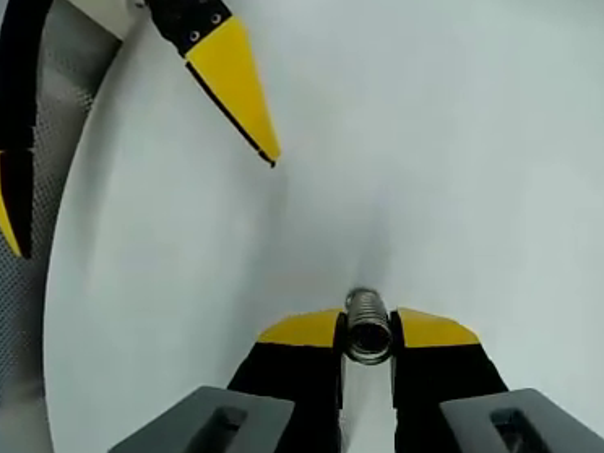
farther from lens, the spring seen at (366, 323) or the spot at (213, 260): the spot at (213, 260)
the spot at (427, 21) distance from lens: 6 in
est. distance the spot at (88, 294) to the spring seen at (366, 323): 6 in
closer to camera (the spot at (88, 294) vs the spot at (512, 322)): the spot at (512, 322)
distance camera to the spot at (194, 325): 6 in
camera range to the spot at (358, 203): 6 in
